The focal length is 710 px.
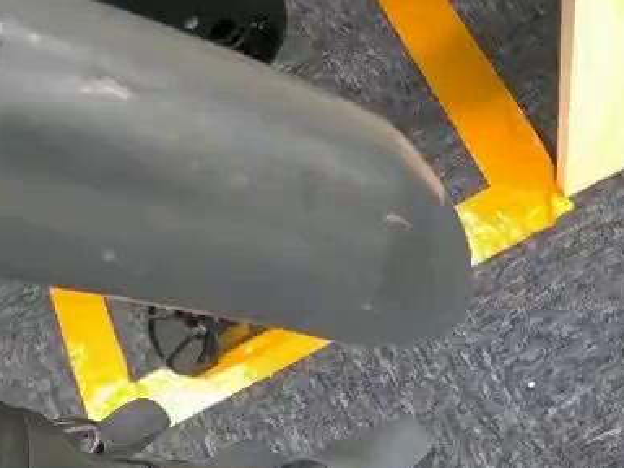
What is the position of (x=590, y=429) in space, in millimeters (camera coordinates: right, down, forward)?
(230, 164, 601)

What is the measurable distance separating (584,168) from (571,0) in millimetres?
241

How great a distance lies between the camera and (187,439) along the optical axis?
2.301 ft

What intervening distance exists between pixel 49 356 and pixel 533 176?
0.560 metres

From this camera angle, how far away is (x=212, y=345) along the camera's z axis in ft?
2.296

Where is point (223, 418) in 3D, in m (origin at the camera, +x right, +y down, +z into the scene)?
(-0.090, 0.186, 0.697)

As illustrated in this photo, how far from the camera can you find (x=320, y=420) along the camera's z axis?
26.34 inches

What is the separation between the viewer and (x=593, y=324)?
2.061ft

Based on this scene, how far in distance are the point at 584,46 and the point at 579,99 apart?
6.6cm

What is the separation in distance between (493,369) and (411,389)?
7.4 centimetres

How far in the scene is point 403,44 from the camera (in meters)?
0.780

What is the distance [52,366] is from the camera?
78.7 centimetres

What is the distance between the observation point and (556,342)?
2.074 feet

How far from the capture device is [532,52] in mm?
735

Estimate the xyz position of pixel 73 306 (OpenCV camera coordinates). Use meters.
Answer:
(-0.282, 0.085, 0.805)

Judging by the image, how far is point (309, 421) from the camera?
672mm
